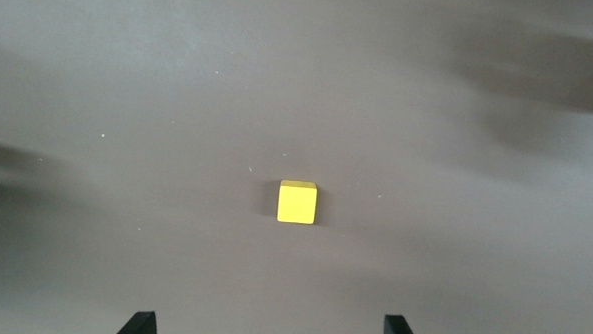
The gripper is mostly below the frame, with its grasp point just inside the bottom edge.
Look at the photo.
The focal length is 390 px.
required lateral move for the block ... right
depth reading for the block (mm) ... 521
